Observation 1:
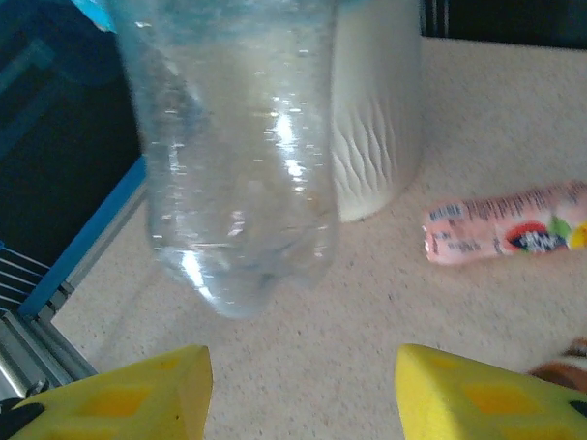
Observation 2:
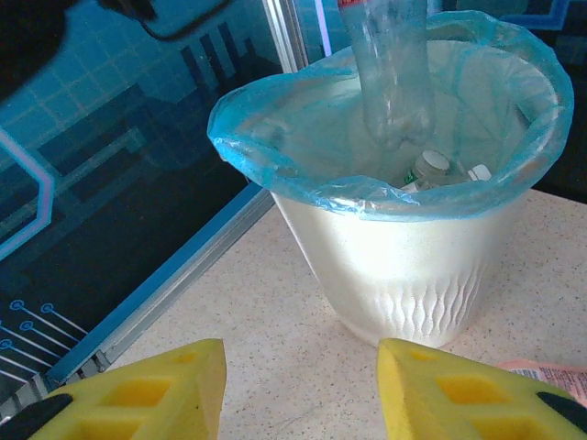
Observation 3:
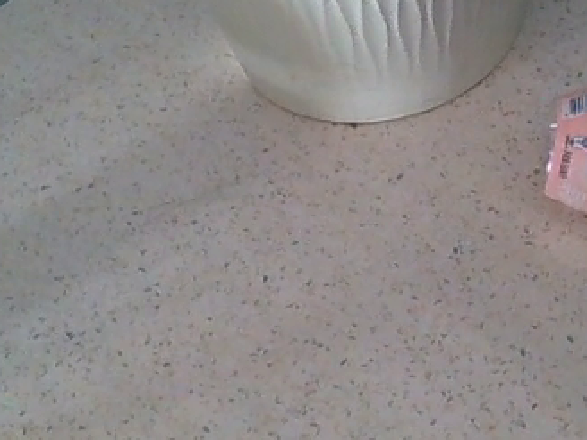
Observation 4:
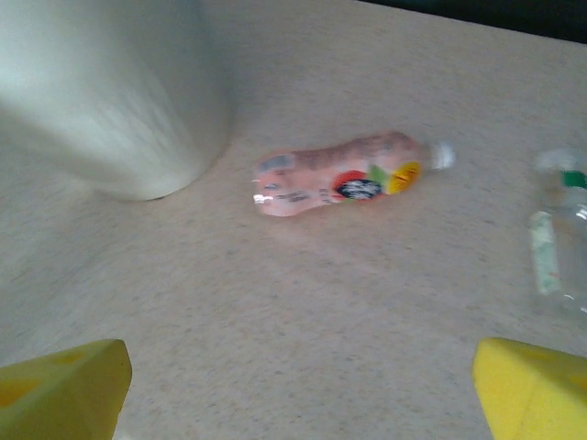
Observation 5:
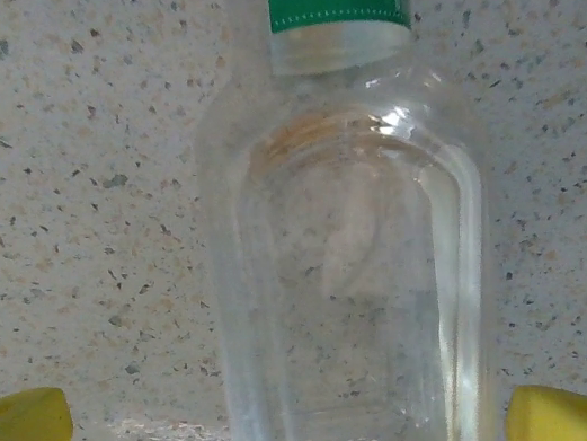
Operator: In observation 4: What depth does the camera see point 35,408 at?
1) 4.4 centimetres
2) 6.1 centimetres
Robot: 2) 6.1 centimetres
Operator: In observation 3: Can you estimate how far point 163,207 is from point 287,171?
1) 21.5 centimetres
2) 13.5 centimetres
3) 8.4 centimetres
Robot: 3) 8.4 centimetres
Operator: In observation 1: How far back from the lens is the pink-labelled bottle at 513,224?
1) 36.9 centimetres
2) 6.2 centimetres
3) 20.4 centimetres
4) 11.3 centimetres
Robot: 1) 36.9 centimetres
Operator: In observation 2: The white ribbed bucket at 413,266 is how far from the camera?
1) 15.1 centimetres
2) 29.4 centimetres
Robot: 2) 29.4 centimetres
